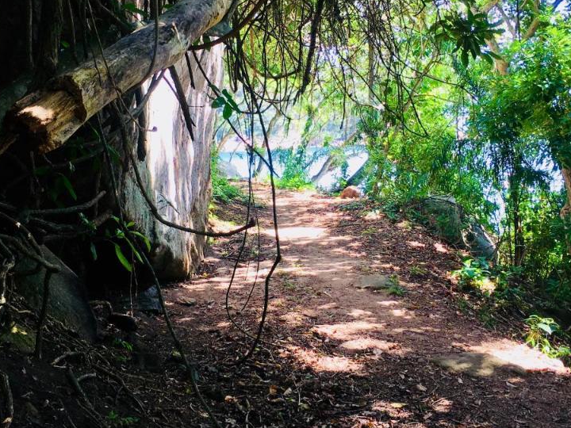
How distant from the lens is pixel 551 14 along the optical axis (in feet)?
24.0

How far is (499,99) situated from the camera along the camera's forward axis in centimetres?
707

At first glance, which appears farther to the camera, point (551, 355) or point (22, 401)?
point (551, 355)

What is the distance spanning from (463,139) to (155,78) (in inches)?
262

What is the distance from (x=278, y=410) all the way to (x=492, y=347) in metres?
2.97

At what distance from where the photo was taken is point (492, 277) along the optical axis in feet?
24.9

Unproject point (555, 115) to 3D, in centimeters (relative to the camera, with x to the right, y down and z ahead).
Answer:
(294, -108, 634)

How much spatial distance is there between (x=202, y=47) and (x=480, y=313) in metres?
5.30

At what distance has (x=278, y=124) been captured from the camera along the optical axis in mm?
19710

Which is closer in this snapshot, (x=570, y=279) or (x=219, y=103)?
(x=219, y=103)

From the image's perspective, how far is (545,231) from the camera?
25.2 feet

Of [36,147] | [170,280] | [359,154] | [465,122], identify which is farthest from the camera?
[359,154]

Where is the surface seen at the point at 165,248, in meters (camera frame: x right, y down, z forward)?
(-0.98, 0.28, 4.87)

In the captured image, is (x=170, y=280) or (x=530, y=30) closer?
(x=170, y=280)

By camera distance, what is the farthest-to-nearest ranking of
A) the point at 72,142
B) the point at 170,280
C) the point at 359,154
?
the point at 359,154 → the point at 170,280 → the point at 72,142

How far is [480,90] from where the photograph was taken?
25.0 ft

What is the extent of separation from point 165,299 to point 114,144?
2064 millimetres

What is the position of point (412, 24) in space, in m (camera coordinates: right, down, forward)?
(1.07, -1.59, 4.89)

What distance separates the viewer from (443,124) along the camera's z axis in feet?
29.1

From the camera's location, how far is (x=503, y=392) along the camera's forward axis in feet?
15.2

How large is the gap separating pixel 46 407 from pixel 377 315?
3946 mm

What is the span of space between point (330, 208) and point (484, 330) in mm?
5808

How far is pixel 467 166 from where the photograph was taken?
853 cm
